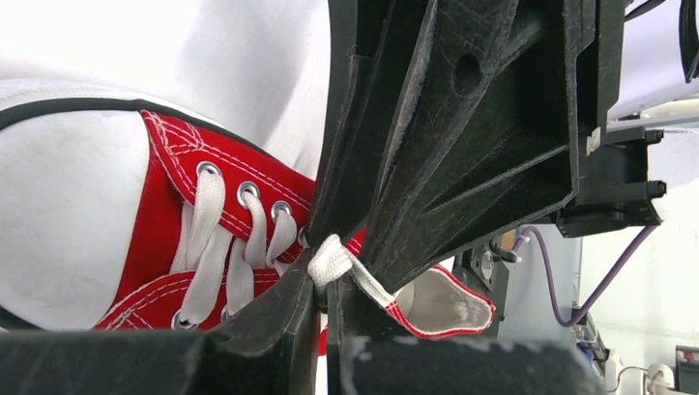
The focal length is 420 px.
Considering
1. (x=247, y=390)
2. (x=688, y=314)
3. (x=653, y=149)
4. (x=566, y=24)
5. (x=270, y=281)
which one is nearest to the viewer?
(x=247, y=390)

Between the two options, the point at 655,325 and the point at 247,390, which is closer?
the point at 247,390

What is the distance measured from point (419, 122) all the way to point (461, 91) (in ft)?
0.047

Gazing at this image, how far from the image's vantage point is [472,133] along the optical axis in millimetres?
124

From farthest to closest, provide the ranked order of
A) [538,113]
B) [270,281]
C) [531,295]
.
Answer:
1. [531,295]
2. [270,281]
3. [538,113]

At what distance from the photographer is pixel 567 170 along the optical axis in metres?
0.131

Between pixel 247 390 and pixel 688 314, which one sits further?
pixel 688 314

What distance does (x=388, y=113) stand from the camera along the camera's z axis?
0.137 metres

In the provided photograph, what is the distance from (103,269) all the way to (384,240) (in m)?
0.078

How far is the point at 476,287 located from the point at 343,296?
1.156 feet

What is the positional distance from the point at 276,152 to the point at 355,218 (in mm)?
83

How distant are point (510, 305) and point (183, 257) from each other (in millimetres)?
473

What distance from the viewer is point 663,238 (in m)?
2.277

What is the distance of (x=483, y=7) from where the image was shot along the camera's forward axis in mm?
94

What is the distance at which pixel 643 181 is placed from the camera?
0.336m

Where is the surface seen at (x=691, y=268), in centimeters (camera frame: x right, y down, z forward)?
(175.9, 36.4, 215.9)

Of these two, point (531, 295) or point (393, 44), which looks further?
point (531, 295)

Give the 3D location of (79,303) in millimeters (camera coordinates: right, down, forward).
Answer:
(-69, 27, 104)

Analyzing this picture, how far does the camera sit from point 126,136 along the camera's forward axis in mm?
118

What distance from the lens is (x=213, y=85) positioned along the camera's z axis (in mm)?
192

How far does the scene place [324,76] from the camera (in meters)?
0.255

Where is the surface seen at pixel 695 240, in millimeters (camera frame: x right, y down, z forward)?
(1814, 229, 2206)

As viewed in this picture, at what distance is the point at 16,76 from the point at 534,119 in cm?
16.2
